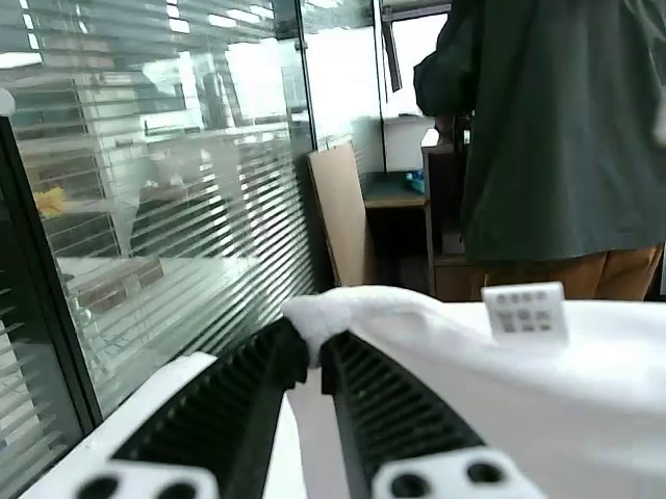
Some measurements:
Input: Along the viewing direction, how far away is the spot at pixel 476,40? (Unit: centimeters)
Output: 94.1 cm.
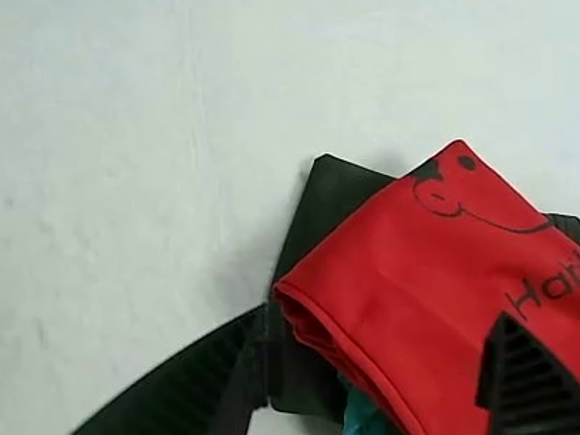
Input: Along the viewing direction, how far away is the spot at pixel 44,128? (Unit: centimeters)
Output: 37.1 cm.
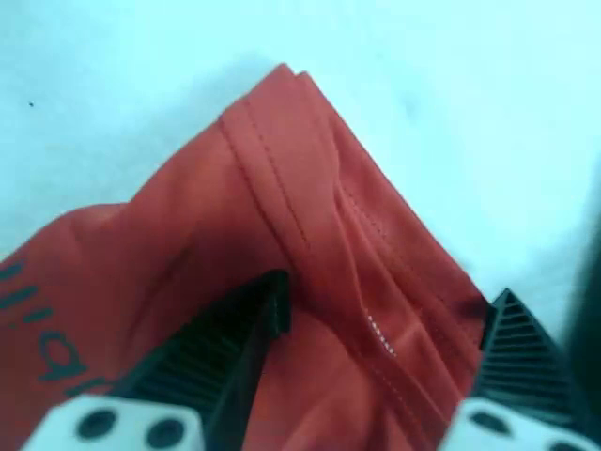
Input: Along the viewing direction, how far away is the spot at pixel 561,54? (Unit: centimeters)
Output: 9.8 cm.
